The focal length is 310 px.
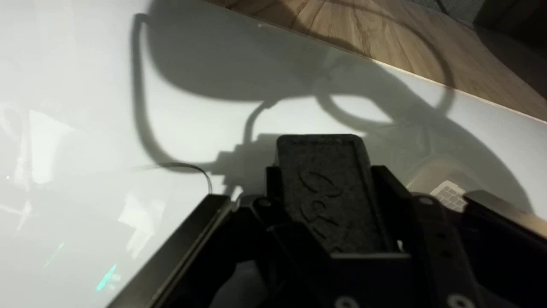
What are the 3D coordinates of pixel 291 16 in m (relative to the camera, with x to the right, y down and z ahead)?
(0.030, -0.231, 0.527)

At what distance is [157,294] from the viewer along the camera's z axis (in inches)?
3.06

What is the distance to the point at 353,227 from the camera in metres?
0.138

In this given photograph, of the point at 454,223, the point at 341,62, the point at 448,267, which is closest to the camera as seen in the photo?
the point at 448,267

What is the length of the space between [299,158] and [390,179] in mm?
45

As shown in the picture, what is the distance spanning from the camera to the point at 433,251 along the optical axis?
90mm

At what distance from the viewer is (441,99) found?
18.88 inches

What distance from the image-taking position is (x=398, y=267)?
9.2 centimetres

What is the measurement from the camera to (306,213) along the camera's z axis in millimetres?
140

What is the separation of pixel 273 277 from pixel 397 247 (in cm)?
6.0

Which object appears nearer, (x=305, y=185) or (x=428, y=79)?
(x=305, y=185)

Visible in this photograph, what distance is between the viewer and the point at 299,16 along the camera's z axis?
1.767ft

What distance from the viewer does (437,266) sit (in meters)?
0.082

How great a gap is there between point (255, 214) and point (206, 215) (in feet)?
0.060

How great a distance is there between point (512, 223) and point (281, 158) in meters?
0.096

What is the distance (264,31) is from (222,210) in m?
0.417

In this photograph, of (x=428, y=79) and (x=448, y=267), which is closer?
(x=448, y=267)

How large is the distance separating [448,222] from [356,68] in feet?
1.314

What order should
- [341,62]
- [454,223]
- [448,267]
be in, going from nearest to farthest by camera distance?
[448,267]
[454,223]
[341,62]

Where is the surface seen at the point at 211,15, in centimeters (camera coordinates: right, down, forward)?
(-9.3, -21.0, 47.3)

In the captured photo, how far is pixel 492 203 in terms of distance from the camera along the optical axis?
4.85 inches

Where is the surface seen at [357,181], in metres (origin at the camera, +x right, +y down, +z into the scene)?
(0.041, 0.013, 0.153)

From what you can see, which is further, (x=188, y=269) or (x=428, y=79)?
(x=428, y=79)
